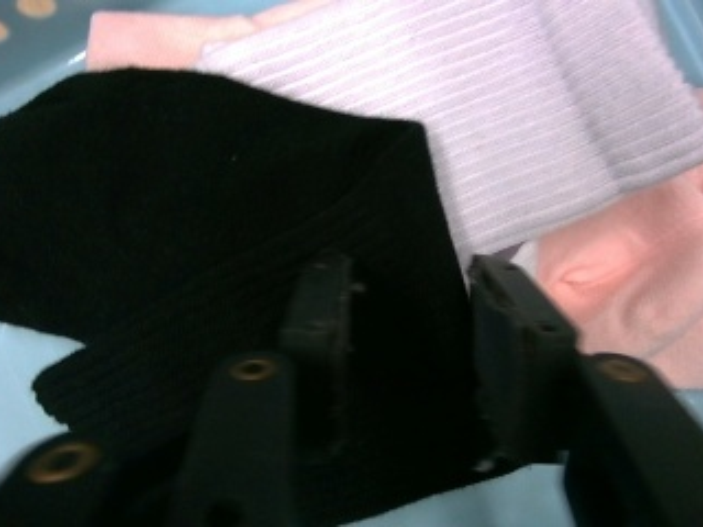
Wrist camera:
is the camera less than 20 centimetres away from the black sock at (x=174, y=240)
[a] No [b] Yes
b

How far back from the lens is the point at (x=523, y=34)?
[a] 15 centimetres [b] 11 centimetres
b

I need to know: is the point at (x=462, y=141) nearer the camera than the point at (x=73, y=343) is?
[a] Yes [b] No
a

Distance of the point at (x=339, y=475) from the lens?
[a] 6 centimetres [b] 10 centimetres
b

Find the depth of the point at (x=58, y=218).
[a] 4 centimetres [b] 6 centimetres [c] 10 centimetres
c

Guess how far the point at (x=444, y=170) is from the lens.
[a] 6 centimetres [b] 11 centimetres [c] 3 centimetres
b

